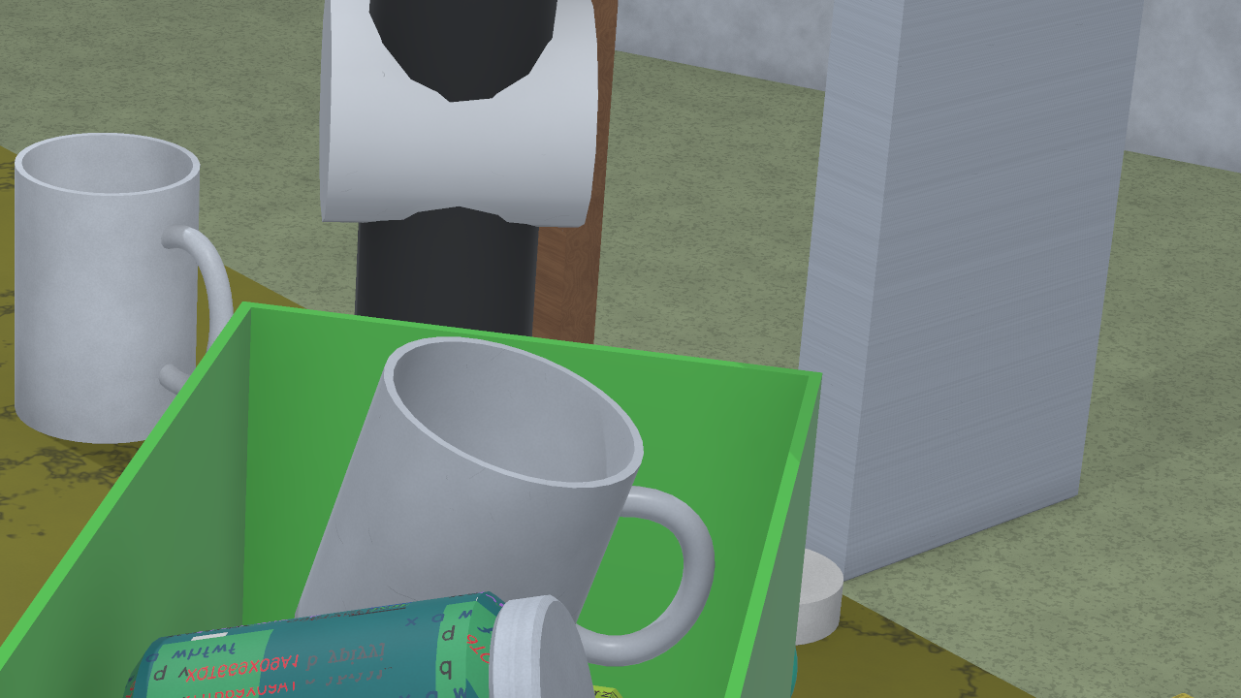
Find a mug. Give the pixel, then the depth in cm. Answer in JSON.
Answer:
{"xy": [108, 283], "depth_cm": 141.8}

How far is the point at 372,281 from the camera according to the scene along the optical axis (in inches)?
51.80

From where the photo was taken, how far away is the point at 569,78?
4.171 ft

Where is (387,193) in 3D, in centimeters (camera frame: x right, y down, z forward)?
(-8.8, -5.9, 127.8)

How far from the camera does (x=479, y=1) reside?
1.235 m

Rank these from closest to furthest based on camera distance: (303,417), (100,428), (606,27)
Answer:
1. (303,417)
2. (100,428)
3. (606,27)

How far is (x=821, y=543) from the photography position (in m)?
3.407

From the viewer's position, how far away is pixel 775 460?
3.761 ft

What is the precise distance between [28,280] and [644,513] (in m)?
0.459

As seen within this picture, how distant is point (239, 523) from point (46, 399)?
0.957ft

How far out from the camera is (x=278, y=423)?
1.170 meters

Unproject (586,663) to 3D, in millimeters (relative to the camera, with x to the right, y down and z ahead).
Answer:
(-10, 94, 1011)

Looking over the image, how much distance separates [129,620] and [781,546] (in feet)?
0.662

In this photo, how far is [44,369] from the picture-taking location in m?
1.440

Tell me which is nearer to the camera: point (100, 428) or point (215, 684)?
point (215, 684)

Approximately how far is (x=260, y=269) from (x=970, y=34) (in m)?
1.145

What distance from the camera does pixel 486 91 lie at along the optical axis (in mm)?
1263

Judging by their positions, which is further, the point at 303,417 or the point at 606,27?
the point at 606,27
